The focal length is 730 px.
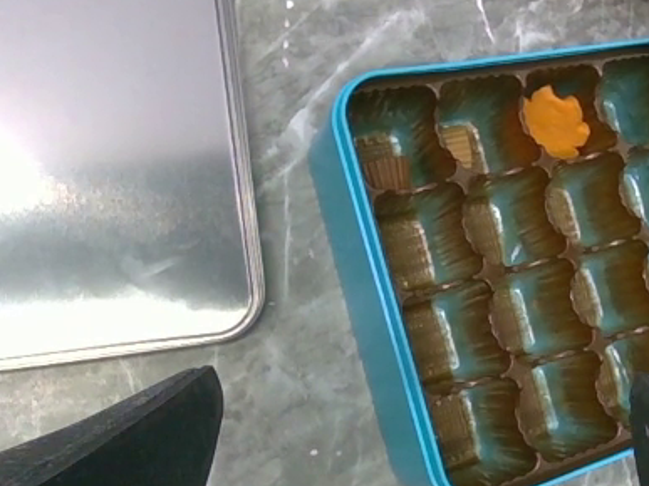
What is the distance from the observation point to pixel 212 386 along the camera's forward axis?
0.500 ft

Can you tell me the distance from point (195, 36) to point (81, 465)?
10.90 inches

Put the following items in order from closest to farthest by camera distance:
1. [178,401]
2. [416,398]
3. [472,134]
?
[178,401] → [416,398] → [472,134]

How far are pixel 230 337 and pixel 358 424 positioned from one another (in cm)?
6.9

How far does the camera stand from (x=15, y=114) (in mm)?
324

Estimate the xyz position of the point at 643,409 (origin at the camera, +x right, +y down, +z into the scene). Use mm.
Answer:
(61, 32, 130)

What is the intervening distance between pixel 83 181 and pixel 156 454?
22.1 centimetres

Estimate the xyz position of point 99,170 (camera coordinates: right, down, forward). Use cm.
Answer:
(-9.2, -2.9, 32.6)

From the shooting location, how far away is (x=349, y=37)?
364mm

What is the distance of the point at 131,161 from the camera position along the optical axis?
32.9cm

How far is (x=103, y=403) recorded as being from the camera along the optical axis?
12.09 inches

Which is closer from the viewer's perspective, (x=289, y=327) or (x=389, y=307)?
(x=389, y=307)

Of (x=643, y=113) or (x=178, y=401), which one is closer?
(x=178, y=401)

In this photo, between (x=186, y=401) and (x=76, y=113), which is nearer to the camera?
(x=186, y=401)

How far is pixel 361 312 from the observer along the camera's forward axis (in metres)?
0.314

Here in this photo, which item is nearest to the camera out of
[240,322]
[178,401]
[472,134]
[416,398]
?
[178,401]

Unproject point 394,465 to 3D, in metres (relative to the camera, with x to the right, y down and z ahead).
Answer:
(0.032, 0.100, 0.317)

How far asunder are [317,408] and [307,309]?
0.045 m

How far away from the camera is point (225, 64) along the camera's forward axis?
34.5cm

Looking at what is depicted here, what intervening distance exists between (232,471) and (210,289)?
0.078 meters

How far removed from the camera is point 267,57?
0.353 m

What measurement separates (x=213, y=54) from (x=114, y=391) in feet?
0.506

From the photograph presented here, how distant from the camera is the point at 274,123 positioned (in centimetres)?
34.7
